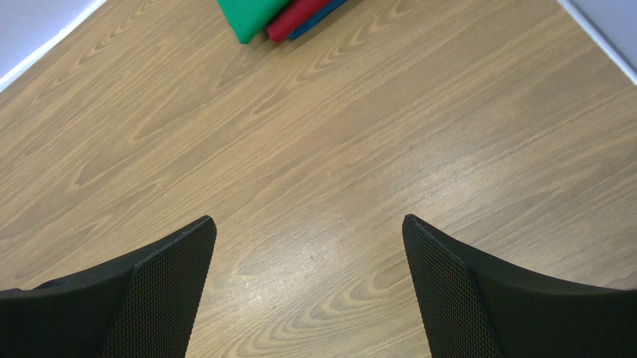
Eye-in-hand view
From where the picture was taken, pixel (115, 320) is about 78 millimeters away.
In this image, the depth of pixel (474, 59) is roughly 283 millimeters.
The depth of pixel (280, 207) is 322 millimeters.
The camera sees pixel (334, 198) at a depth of 305 millimeters.
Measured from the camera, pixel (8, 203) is 469 millimeters away.
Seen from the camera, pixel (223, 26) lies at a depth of 386 millimeters.
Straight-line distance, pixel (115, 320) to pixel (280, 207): 245 millimeters.
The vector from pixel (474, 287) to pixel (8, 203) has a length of 626 millimeters.
